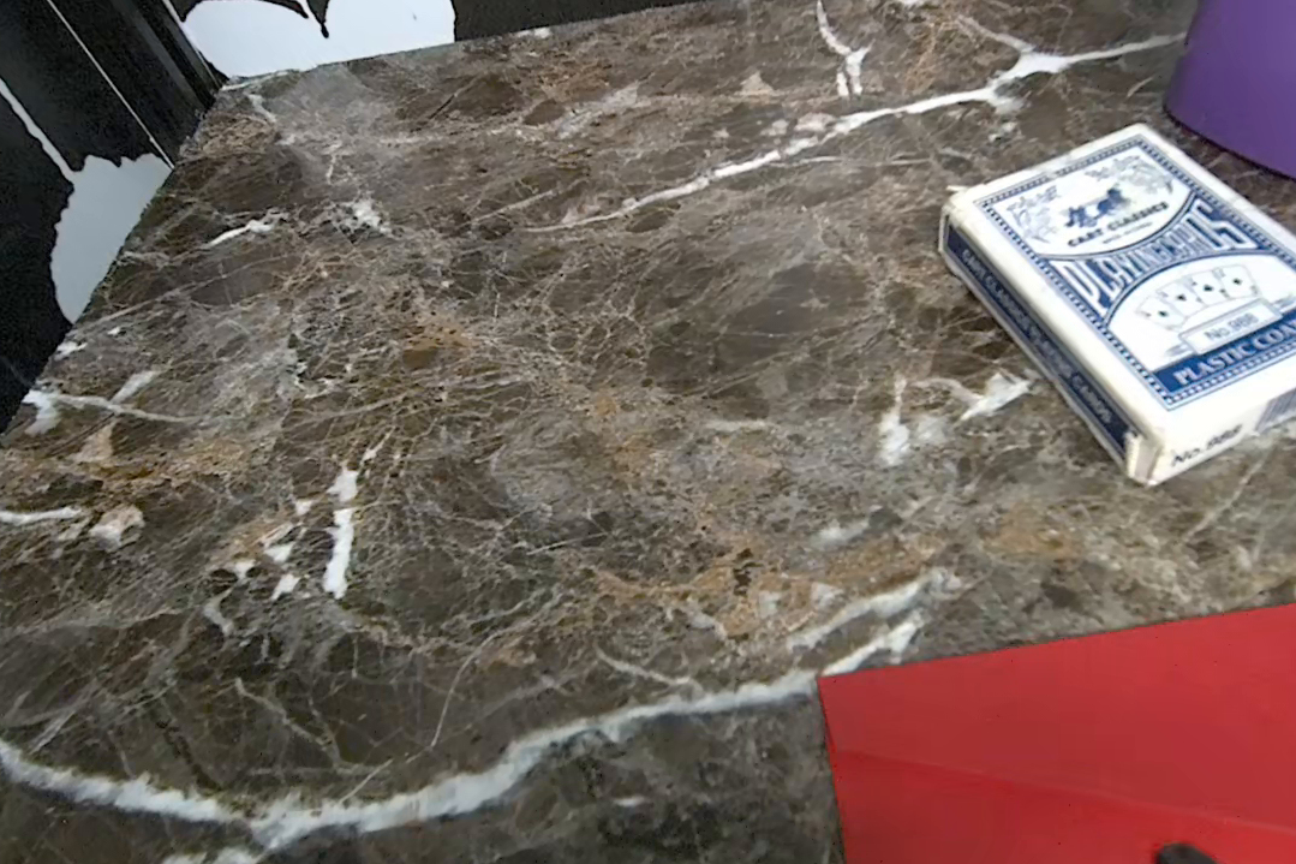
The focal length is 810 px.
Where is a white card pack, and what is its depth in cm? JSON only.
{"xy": [1187, 321], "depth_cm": 19.1}
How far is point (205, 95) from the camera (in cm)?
40.2
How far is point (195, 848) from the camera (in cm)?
17.2
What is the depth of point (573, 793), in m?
0.167
